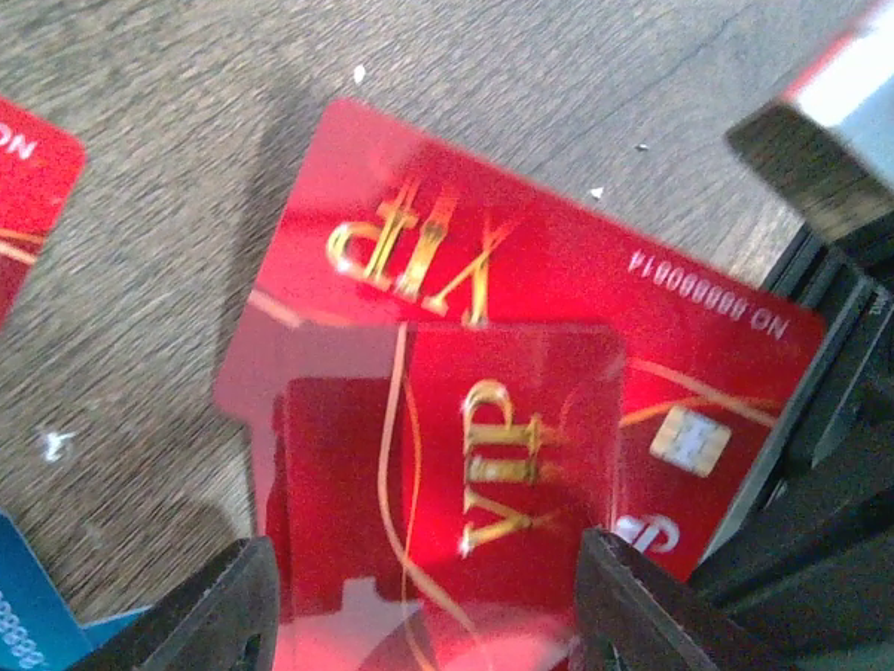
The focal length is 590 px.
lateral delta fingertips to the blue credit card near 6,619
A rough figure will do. left: 60 mm
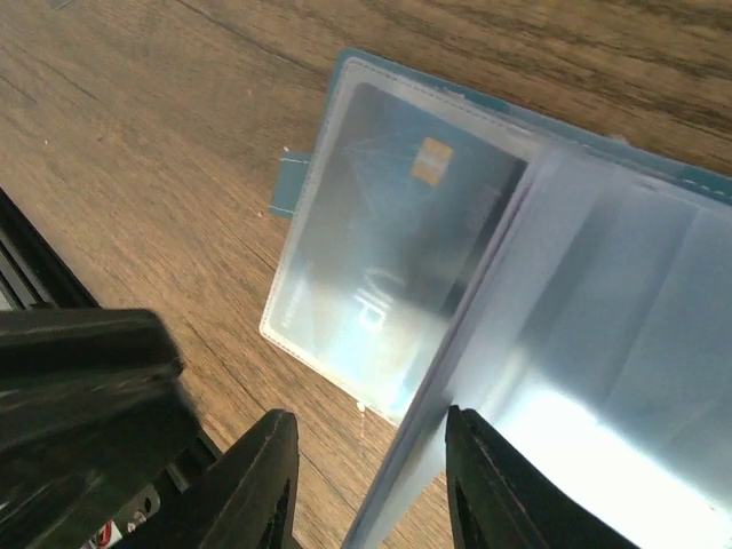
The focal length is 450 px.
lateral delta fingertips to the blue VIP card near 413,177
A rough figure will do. right: 11 mm
